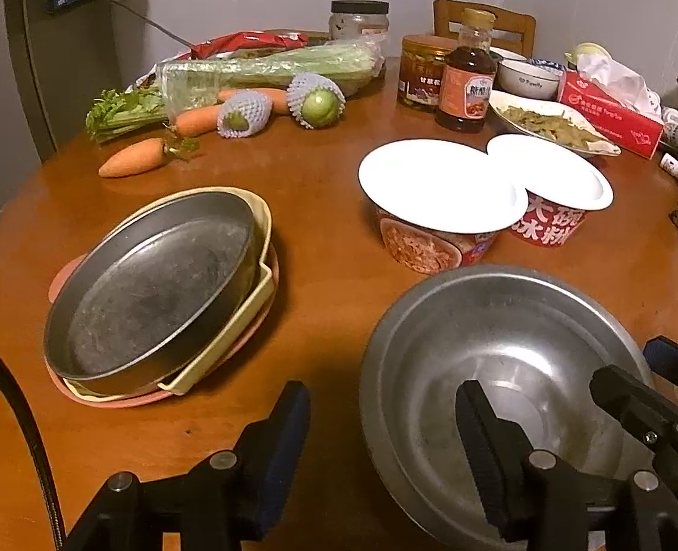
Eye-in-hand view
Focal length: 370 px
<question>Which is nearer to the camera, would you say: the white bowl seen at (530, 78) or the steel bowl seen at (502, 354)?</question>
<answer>Closer: the steel bowl</answer>
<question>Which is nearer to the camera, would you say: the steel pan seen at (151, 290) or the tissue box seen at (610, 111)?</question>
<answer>Closer: the steel pan</answer>
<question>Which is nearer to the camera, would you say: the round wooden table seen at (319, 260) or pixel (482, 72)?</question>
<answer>Closer: the round wooden table seen at (319, 260)</answer>
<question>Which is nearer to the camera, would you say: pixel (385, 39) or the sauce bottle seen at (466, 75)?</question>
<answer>Closer: the sauce bottle seen at (466, 75)</answer>
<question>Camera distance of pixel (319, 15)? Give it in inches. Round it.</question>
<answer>Estimated at 44 inches.</answer>
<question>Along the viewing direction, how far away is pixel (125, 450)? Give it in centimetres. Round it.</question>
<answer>Pixel (125, 450) sits about 15 centimetres away.</answer>
